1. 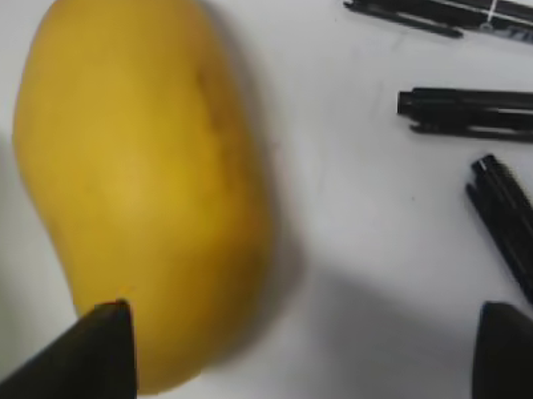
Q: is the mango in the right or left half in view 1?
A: left
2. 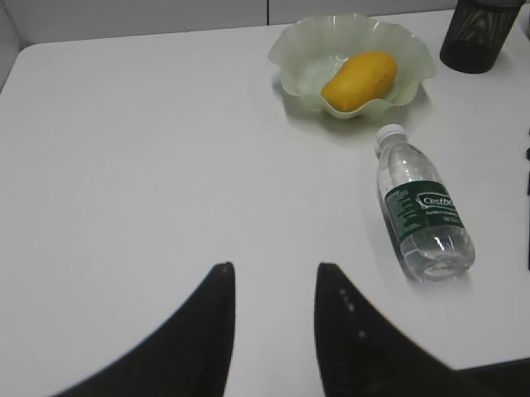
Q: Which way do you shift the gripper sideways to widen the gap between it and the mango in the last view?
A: left
